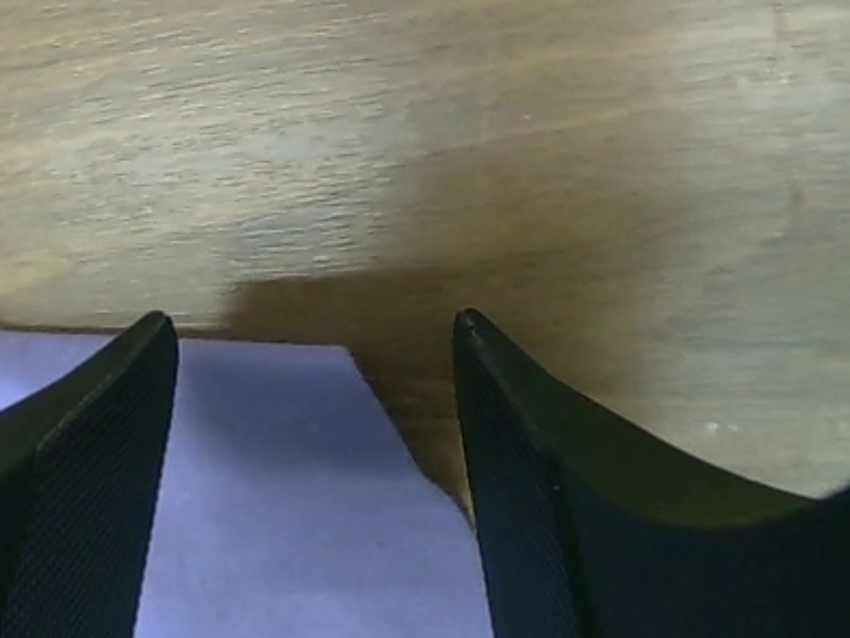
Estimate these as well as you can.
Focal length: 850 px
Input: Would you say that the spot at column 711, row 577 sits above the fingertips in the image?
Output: No.
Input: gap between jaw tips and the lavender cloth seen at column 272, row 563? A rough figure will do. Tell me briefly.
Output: My estimate: 5 centimetres.
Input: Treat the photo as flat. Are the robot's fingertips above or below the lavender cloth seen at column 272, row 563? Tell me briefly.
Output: The robot's fingertips appear above the lavender cloth seen at column 272, row 563 in the photo.
